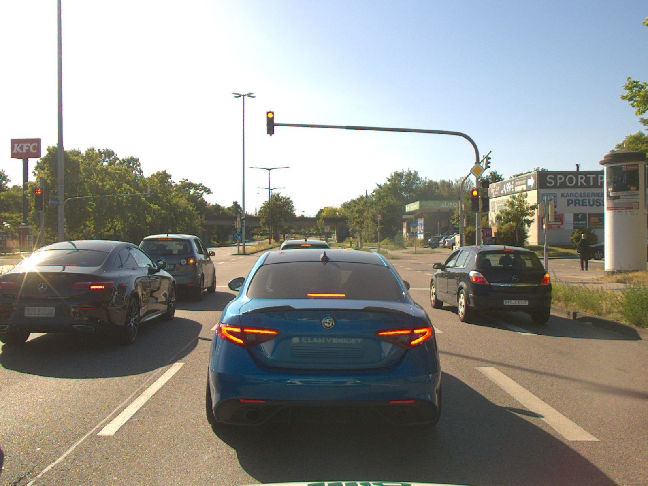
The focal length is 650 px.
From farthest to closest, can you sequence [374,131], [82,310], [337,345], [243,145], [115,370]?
[243,145] → [374,131] → [82,310] → [115,370] → [337,345]

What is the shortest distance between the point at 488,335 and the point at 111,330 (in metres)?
5.95

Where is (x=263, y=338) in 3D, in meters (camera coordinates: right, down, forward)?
(-0.43, 0.65, 4.66)

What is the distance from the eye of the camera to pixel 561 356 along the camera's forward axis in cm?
896

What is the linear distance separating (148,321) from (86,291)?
6.71 ft

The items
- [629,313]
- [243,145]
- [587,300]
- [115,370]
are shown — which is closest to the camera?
[115,370]

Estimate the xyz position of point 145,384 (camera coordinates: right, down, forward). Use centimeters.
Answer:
(-188, 142, 690)

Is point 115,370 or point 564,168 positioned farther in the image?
point 564,168

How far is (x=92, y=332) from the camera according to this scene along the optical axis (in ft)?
28.1

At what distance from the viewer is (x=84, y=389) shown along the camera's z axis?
6.69m

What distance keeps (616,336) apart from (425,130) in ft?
48.7

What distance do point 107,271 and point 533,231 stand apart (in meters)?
52.4

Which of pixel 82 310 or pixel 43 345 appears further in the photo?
pixel 43 345

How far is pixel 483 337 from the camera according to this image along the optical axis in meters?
10.8

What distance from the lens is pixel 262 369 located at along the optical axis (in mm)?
4539

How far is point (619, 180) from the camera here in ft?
73.8

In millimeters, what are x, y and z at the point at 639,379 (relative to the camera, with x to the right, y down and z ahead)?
(3630, 1495, 7535)

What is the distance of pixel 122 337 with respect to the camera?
9277mm

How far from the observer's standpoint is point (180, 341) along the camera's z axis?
980cm

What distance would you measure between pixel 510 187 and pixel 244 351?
61141 mm

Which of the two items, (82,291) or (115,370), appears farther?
(82,291)

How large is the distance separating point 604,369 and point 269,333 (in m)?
5.14

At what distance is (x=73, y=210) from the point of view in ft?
228
